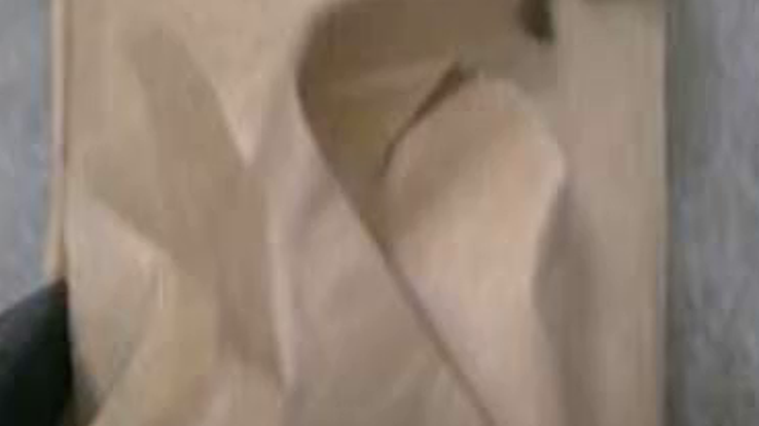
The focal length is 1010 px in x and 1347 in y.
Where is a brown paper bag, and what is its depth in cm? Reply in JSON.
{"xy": [360, 307], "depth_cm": 10.0}
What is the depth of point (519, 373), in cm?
10.4
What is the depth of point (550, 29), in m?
0.11
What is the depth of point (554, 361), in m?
0.11
